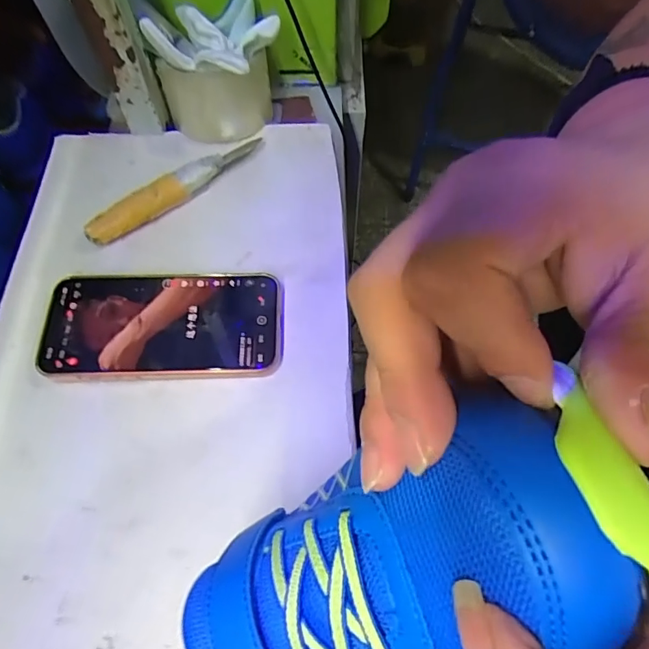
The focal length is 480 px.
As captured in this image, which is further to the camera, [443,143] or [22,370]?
[443,143]

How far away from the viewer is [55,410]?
32.7 cm

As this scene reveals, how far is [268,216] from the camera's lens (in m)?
0.40

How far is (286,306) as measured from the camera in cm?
35.7

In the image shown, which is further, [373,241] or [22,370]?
[373,241]

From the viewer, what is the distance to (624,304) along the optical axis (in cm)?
12.4

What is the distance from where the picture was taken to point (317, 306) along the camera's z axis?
360 mm

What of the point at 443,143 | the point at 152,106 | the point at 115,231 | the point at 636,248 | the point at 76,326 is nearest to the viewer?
the point at 636,248

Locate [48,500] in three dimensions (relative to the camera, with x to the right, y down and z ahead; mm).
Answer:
(-170, 109, 299)

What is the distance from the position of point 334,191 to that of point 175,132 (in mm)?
156

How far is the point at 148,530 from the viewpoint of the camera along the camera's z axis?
0.968 ft

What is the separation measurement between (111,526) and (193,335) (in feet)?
0.42

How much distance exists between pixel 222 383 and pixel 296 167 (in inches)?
8.23

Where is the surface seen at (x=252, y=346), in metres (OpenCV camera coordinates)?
(-0.050, 0.016, 0.335)

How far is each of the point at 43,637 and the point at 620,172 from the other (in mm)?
348

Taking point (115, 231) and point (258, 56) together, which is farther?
point (258, 56)

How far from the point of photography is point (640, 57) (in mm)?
251

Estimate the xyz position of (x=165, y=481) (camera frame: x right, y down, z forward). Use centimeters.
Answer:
(-10.1, 10.1, 30.9)

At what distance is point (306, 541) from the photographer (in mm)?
162

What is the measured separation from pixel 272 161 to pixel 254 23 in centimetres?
11.2

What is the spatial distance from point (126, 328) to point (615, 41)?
1.122 ft

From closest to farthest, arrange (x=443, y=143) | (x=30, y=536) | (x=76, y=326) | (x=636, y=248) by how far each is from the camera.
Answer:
(x=636, y=248) < (x=30, y=536) < (x=76, y=326) < (x=443, y=143)

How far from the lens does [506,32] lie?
6.211ft
